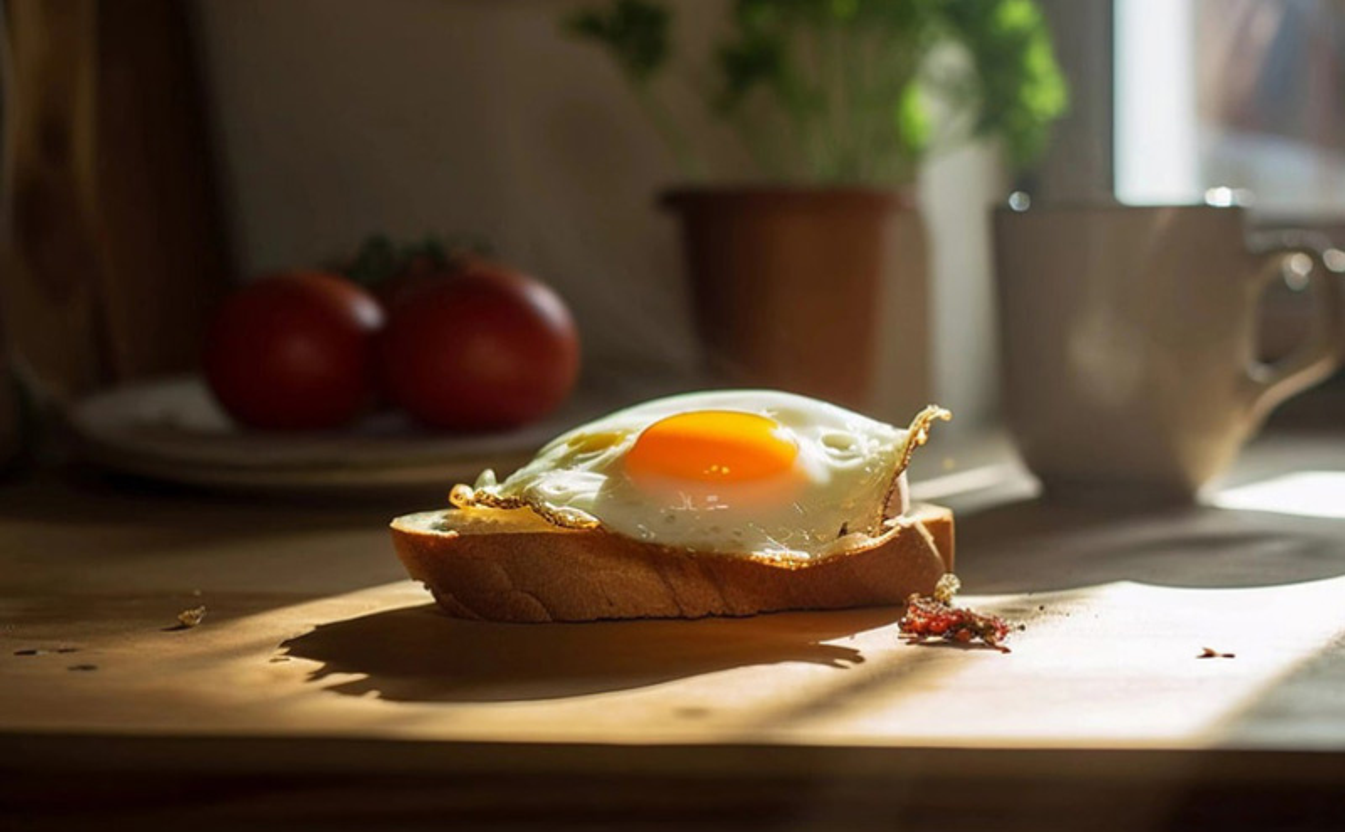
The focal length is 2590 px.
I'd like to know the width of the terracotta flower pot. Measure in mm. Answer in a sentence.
The span of the terracotta flower pot from edge to edge is 108 mm.
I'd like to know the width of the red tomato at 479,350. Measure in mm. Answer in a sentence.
The span of the red tomato at 479,350 from edge to edge is 63 mm.
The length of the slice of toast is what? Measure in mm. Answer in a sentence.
Judging from the image, the slice of toast is about 127 mm long.
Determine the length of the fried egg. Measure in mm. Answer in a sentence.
In the real world, the longest dimension of the fried egg is about 105 mm.
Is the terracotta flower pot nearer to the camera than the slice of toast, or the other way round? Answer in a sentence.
Comparing how far the slice of toast and the terracotta flower pot are from the camera, the nearer is the slice of toast.
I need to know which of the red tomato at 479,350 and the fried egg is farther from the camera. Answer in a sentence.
Between the fried egg and the red tomato at 479,350, the one that lies farther from the camera is the red tomato.
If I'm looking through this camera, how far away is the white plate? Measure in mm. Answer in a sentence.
The white plate lies at roughly 751 mm from the camera.
